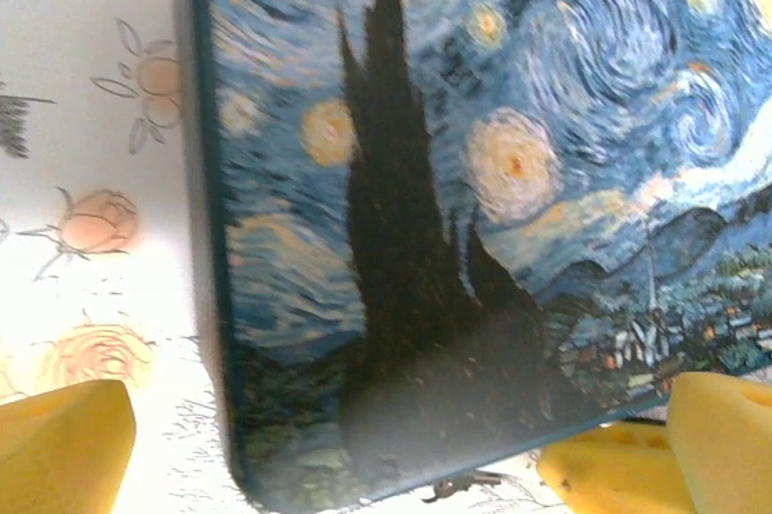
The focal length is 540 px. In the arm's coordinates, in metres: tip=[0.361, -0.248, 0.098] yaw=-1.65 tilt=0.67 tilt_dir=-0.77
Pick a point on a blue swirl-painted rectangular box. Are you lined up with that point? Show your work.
Blue swirl-painted rectangular box: pixel (500, 133)
Going straight down, the gripper lands at: (383, 390)
Error right in the image ~ 0.025 m
Error up in the image ~ 0.049 m
Image right, in the arm's axes = (cos(yaw), sin(yaw)) = (cos(-1.65), sin(-1.65)) = (-0.079, -0.997)
Image up, in the arm's axes = (-sin(yaw), cos(yaw)) = (0.997, -0.079)
Move = error right * image right + error up * image up = 0.025 * (-0.079, -0.997) + 0.049 * (0.997, -0.079) = (0.047, -0.029) m
New position = tip + move = (0.361, -0.248) + (0.047, -0.029) = (0.408, -0.277) m
Distance to move = sqrt(0.047**2 + (-0.029)**2) = 0.055 m
Lined up (within 0.02 m)? 0.055 >= 0.02, so no
